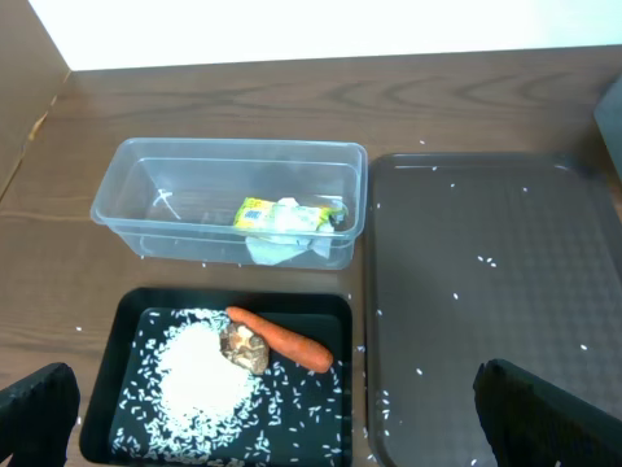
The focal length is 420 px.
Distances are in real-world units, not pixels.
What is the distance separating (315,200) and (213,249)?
5.99 inches

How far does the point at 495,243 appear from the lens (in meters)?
0.533

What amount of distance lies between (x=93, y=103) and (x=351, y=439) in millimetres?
695

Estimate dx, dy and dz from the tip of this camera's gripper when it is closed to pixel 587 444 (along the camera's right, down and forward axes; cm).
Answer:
(5.1, -0.2, -2.8)

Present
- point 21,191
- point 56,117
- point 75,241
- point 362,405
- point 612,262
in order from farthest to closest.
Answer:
point 56,117 > point 21,191 > point 75,241 > point 612,262 > point 362,405

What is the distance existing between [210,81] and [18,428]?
2.455 feet

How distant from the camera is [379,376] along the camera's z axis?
1.497ft

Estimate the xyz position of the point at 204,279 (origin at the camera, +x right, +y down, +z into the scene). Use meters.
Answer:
(-0.138, 0.059, 0.531)

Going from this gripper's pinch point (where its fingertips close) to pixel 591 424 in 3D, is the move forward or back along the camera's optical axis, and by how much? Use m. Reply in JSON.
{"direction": "back", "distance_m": 0.027}

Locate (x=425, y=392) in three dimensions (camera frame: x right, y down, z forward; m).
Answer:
(0.118, 0.165, 0.446)

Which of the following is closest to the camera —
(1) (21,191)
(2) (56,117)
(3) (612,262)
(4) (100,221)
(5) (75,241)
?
(4) (100,221)

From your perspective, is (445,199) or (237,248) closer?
(237,248)

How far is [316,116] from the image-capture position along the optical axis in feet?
2.218

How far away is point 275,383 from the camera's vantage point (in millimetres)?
456

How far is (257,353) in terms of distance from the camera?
453 millimetres

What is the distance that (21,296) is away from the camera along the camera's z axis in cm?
53.2

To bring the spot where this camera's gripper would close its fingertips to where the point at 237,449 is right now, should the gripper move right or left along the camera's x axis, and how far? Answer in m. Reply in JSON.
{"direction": "left", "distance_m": 0.067}

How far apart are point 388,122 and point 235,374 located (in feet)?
1.415

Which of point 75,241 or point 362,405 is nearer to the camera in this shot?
point 362,405

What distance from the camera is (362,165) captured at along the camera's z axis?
1.617 ft

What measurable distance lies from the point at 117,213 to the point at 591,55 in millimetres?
768

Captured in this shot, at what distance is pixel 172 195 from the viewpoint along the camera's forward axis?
60.5 cm

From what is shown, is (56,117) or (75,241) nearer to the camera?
(75,241)

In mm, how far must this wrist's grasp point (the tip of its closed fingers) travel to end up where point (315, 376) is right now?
383

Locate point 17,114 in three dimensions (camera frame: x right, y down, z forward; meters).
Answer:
(-0.492, -0.199, 0.663)

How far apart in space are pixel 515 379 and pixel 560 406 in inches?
0.48

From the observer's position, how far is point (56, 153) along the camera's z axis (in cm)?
67.2
